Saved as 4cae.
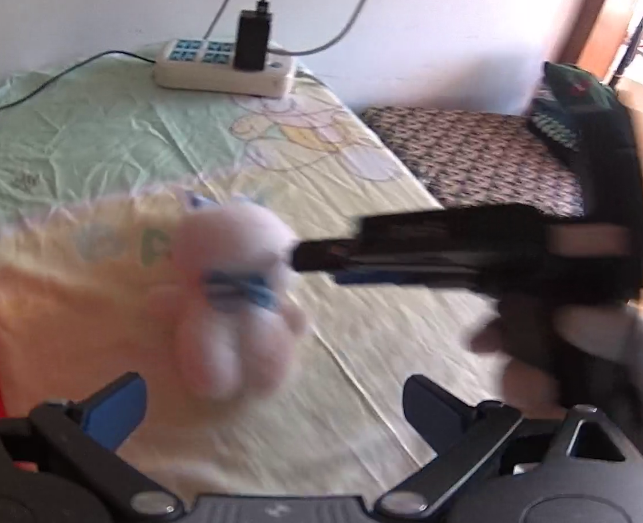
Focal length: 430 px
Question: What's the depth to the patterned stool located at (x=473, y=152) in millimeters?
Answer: ~784 mm

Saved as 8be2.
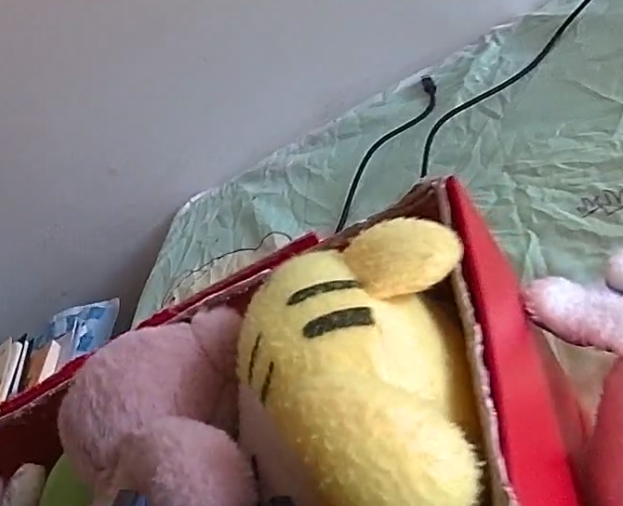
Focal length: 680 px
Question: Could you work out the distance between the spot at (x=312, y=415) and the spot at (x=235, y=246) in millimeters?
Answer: ~441 mm

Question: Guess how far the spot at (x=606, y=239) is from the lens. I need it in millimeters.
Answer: ~335 mm

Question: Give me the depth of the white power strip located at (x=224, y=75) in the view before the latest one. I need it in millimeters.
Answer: ~453 mm

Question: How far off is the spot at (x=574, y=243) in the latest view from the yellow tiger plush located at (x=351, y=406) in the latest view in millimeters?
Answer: ~249 mm

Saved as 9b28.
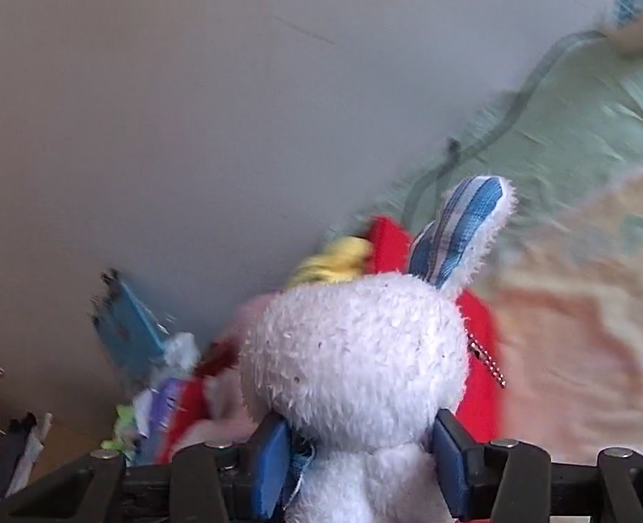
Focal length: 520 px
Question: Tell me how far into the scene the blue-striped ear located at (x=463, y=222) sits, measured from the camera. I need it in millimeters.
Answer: ~158 mm

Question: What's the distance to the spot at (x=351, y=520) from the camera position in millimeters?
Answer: ~118 mm

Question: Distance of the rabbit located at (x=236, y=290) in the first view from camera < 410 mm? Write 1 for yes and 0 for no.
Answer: 1

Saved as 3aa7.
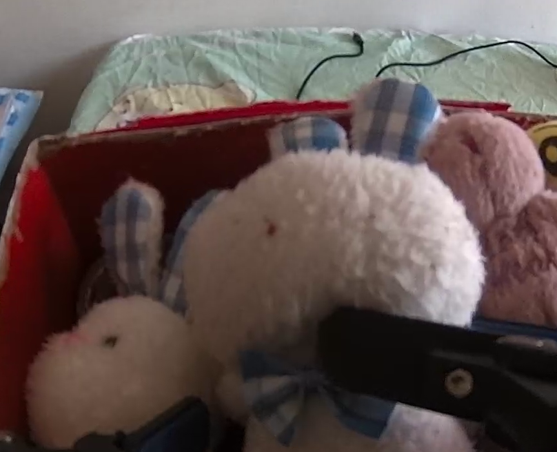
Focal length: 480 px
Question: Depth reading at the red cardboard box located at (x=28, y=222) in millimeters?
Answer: ~181 mm

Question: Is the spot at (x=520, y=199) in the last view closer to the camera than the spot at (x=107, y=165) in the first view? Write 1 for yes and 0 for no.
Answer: 1

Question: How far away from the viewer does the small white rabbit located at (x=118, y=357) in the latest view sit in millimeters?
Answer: ~137 mm

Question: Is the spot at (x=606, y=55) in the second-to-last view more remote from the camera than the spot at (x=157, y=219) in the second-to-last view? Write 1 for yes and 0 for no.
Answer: 0

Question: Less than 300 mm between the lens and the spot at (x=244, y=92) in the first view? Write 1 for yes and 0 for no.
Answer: 0

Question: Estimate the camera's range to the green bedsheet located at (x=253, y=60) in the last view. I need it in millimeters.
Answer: ~507 mm

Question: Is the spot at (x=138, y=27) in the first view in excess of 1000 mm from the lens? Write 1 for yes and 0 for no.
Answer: 0

